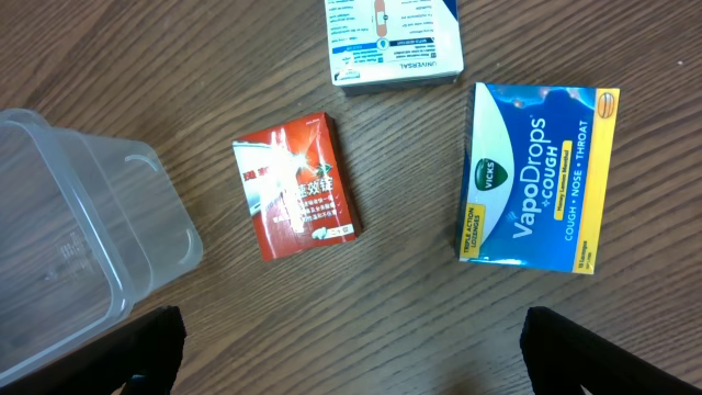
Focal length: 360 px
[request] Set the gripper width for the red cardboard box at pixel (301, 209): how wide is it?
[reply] Around 68 millimeters
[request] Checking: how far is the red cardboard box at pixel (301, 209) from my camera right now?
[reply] Around 238 millimeters
